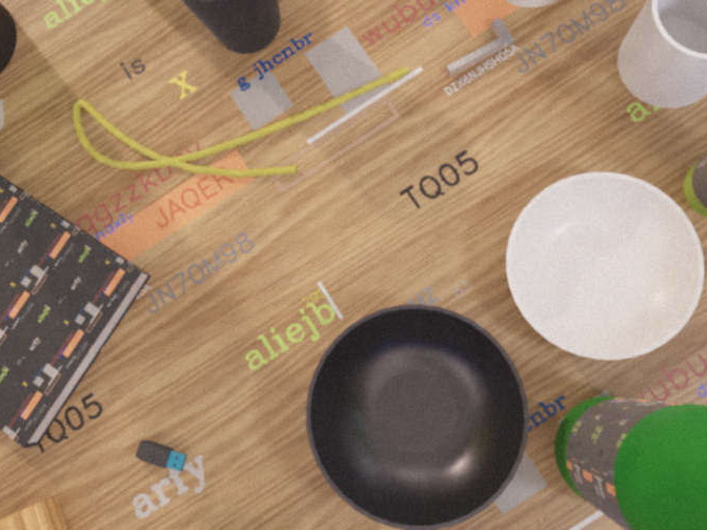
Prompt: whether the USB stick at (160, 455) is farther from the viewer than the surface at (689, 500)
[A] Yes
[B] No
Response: A

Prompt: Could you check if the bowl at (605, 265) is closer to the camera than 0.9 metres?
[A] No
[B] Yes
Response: B

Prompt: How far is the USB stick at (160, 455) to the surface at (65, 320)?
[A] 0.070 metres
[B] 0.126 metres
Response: B

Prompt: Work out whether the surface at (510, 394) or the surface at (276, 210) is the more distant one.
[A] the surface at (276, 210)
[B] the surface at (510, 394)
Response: A

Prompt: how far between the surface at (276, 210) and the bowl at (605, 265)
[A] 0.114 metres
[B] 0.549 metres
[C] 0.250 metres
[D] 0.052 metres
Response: C

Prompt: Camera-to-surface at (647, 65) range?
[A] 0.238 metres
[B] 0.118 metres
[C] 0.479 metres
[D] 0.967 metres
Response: C

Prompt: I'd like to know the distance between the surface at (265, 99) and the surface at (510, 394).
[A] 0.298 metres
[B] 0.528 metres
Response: A

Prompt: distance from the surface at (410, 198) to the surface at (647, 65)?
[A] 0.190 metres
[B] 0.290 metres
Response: A

